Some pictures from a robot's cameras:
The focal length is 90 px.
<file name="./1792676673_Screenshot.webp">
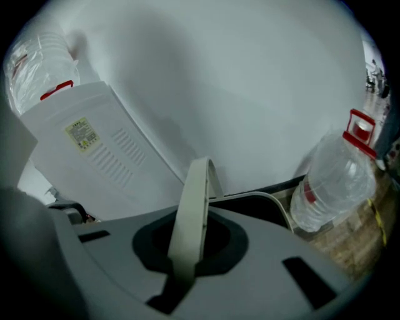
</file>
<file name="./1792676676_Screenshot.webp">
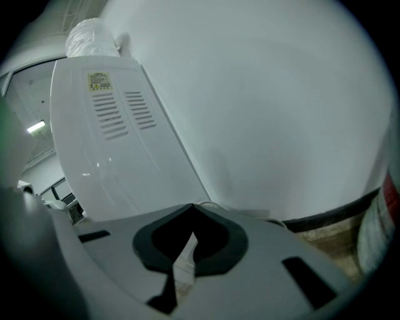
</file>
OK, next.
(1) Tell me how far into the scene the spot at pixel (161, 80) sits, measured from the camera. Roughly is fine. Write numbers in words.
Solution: Twenty-one centimetres
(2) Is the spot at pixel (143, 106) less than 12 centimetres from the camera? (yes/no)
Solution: No
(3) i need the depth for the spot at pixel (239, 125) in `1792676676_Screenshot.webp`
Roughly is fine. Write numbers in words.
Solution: Eighteen centimetres
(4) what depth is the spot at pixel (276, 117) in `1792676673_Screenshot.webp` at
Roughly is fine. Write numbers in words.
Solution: Twenty-one centimetres
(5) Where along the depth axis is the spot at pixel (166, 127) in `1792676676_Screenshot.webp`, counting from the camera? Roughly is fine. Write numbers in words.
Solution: Twenty-six centimetres
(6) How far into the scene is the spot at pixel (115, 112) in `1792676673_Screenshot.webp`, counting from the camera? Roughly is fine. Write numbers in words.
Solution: Twenty-one centimetres
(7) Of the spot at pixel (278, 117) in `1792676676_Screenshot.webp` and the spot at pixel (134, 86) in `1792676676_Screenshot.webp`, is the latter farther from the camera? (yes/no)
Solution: Yes
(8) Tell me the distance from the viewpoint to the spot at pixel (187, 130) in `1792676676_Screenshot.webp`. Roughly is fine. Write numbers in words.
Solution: Twenty-five centimetres
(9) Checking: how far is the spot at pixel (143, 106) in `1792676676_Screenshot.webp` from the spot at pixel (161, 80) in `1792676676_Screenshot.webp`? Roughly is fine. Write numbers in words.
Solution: Nine centimetres
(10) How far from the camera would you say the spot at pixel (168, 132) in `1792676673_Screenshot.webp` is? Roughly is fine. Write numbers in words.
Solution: Twenty-nine centimetres
